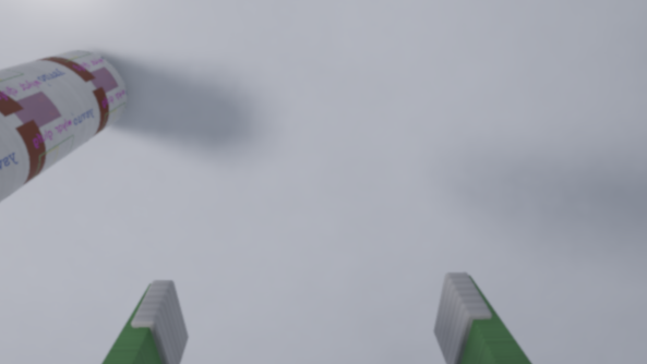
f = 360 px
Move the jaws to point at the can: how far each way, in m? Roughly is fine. 0.13 m to the left / 0.03 m up
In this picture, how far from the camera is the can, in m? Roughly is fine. 0.16 m
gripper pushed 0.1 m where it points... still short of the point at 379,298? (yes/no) yes
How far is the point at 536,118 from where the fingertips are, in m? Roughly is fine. 0.25 m
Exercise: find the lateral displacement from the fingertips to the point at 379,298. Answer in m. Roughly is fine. 0.08 m to the right
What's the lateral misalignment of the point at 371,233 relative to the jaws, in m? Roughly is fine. 0.06 m to the right
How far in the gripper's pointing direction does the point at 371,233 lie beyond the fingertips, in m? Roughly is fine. 0.18 m
